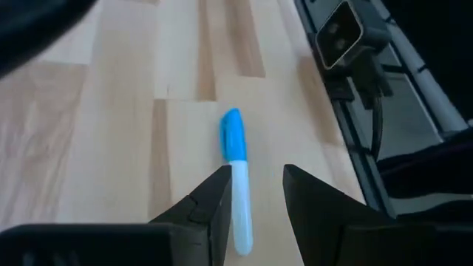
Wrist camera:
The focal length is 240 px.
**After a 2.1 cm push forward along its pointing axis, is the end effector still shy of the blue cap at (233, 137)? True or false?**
True

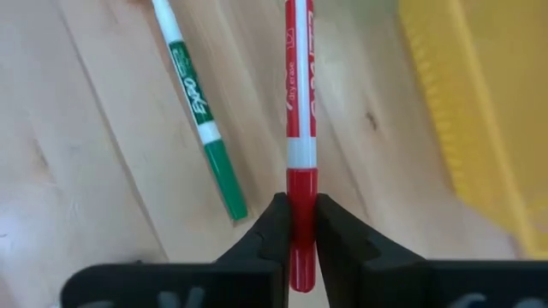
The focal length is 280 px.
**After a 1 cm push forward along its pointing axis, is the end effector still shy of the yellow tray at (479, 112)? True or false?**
True

